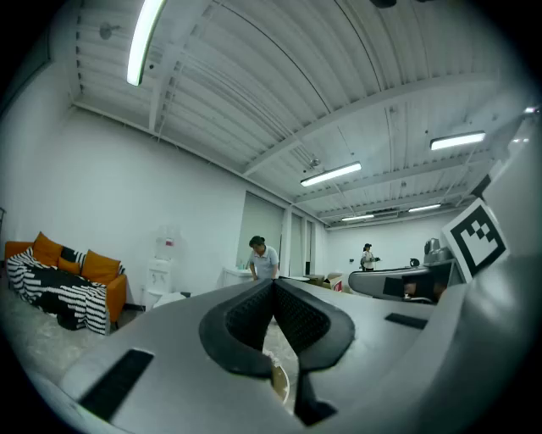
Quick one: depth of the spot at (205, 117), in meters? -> 1.48
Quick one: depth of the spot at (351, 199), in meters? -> 3.69
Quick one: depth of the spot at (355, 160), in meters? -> 2.12
